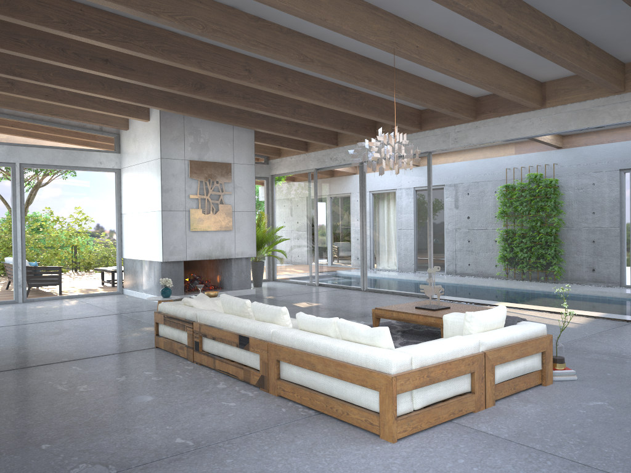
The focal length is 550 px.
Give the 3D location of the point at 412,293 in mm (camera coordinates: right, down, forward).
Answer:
(1881, 1105, 10590)

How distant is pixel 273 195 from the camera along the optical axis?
14053 millimetres

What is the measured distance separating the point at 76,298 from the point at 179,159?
3.63 metres

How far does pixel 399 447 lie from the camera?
3.34 m

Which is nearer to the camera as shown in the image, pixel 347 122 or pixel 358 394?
pixel 358 394

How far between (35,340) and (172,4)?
4357 mm

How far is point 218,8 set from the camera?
615 centimetres

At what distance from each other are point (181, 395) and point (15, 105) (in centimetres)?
795

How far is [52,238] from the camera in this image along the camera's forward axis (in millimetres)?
10892

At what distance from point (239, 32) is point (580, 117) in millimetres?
4991

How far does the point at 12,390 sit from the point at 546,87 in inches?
310

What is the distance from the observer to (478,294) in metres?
11.3

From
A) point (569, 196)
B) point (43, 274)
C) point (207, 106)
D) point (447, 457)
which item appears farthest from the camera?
point (569, 196)

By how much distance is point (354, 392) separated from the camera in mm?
3697

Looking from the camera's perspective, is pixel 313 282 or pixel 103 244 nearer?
pixel 103 244

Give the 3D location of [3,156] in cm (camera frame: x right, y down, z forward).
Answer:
(-588, -150, 1029)

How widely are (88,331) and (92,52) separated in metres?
3.83

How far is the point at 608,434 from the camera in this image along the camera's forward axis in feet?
11.5

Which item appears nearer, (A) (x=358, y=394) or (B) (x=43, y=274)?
(A) (x=358, y=394)

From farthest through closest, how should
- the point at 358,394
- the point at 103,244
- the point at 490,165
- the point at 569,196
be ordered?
the point at 490,165 → the point at 569,196 → the point at 103,244 → the point at 358,394

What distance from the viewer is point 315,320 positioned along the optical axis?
14.1 feet

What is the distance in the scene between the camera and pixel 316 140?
11.6 meters

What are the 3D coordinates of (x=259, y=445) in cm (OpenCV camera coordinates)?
(-35, 130, 340)
